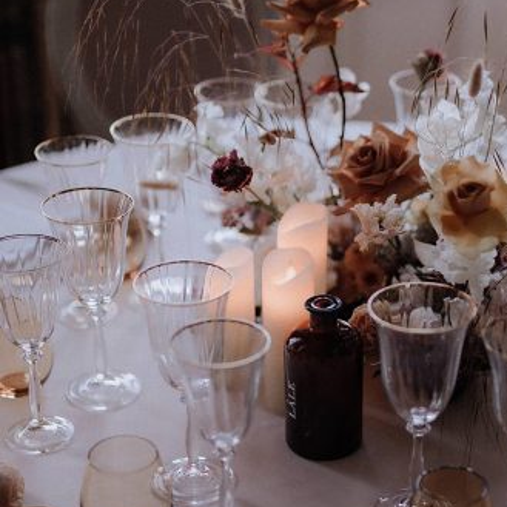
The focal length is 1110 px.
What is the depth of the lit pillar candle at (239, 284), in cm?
127.1
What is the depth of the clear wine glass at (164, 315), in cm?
113.9
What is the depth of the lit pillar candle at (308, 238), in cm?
130.2
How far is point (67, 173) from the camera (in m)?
1.479
